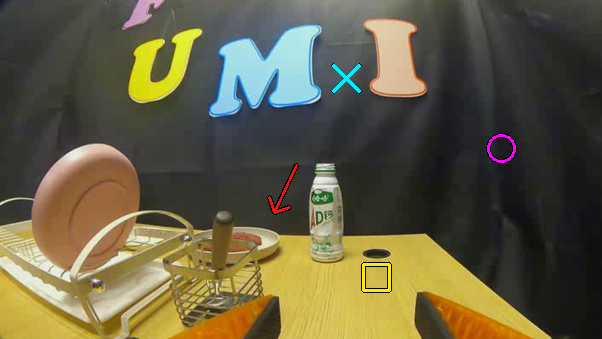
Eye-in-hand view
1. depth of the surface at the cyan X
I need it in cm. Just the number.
71.9
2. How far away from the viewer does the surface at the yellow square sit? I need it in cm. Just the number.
38.6
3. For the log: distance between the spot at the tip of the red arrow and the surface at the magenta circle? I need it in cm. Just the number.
67.4
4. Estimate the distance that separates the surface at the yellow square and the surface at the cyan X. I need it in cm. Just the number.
58.2
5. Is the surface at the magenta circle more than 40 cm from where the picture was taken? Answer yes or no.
Yes.
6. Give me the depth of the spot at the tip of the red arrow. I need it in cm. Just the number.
74.6
